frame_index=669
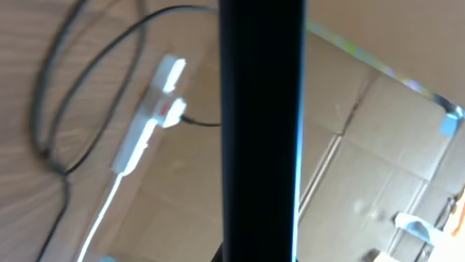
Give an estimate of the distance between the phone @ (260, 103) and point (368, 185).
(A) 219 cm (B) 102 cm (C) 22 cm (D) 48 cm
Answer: B
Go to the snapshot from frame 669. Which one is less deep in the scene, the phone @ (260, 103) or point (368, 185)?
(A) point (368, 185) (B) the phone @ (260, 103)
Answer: B
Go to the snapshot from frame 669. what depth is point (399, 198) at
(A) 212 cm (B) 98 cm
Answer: B
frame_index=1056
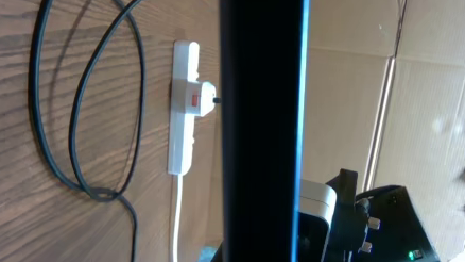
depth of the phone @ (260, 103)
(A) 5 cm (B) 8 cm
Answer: A
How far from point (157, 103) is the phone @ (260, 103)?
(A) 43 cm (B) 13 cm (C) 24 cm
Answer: A
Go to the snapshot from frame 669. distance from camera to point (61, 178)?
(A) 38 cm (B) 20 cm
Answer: A
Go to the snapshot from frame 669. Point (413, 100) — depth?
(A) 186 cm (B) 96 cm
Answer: B
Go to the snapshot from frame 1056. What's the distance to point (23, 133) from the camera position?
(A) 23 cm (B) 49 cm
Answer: A
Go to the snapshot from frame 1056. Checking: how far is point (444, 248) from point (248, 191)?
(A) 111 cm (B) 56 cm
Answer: A
